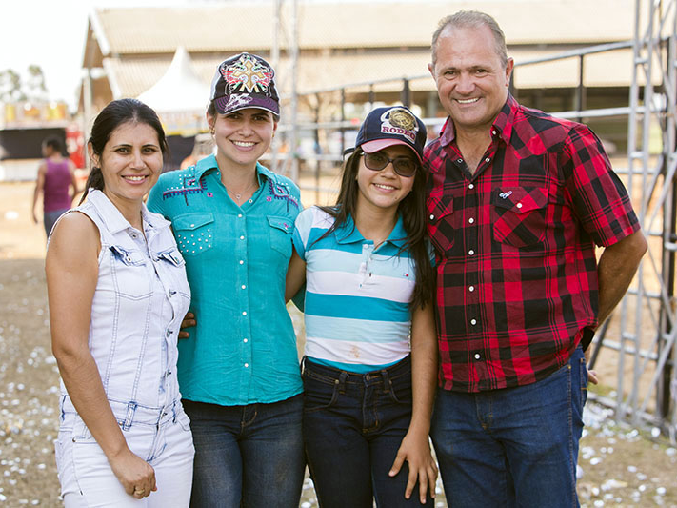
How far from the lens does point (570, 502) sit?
7.65 feet

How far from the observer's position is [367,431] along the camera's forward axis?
2380 mm

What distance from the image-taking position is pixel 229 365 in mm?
2403

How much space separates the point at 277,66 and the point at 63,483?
13193mm

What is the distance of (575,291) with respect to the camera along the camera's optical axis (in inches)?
92.0

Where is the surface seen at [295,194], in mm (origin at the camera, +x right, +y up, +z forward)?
(-158, 218, 2690)

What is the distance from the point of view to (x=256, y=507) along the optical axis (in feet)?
7.99

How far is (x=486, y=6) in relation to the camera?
33.6 meters

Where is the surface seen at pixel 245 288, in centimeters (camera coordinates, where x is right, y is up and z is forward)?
(-31, -11, 241)

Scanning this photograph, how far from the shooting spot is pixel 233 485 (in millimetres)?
2376

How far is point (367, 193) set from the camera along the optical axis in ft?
7.95

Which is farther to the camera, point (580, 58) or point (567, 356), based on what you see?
point (580, 58)

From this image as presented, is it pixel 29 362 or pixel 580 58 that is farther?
pixel 29 362

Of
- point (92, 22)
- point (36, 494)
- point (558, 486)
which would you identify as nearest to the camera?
point (558, 486)

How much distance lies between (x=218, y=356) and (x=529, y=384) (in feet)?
3.30

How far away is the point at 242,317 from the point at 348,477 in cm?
63

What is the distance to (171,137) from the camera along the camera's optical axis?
41.1 ft

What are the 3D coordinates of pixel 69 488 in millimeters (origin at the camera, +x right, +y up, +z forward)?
(-739, -642, 1993)

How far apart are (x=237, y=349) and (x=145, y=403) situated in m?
0.40

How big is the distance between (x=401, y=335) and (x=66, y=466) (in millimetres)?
1098

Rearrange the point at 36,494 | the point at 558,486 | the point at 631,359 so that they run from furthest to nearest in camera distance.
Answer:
the point at 631,359
the point at 36,494
the point at 558,486

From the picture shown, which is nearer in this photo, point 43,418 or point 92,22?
point 43,418

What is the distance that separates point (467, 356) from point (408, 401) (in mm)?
245
